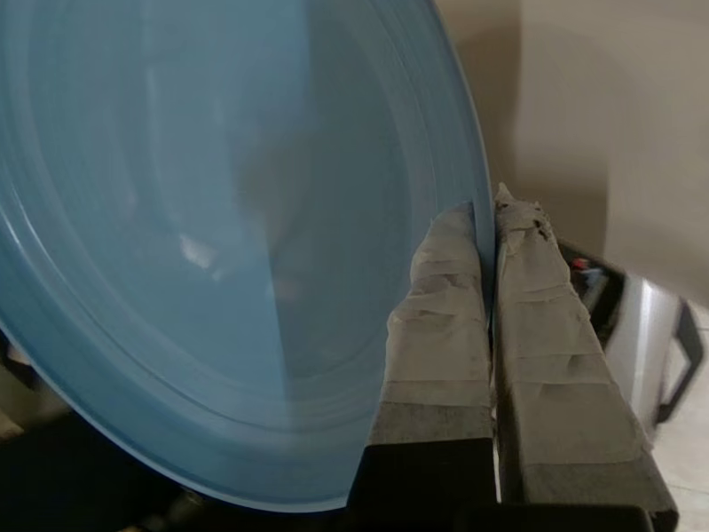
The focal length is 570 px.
The scene depth at the spot at pixel 366,218 is 16.5cm.
Along the camera's viewing axis, the spot at pixel 7,313 is 21.5cm out.
Comparing the spot at pixel 510,140 with the spot at pixel 629,361, the object at greater depth is the spot at pixel 629,361.
The spot at pixel 458,19 has a depth from the camera of 21.9cm.
The segment joining the spot at pixel 37,277 and the spot at pixel 366,218 has a length of 12.8cm.
